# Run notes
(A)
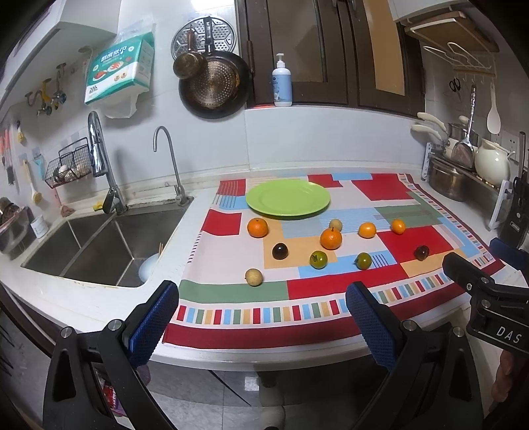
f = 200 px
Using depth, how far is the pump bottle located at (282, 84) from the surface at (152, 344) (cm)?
66.2 cm
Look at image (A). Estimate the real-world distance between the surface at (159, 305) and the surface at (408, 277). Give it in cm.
35.2 cm
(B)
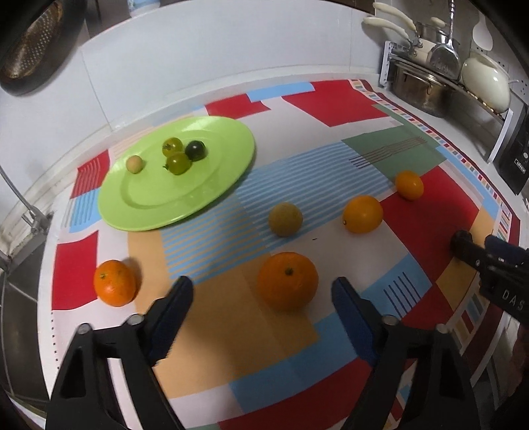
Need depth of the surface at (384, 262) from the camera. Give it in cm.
14.7 cm
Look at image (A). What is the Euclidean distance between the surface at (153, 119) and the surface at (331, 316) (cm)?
72.4 cm
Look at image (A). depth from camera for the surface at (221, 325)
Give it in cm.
24.0 cm
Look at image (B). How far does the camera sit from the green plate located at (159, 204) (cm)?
19.8 cm
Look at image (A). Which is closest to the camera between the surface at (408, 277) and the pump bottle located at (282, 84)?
The surface at (408, 277)
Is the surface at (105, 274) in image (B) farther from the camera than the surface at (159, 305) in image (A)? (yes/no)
Yes
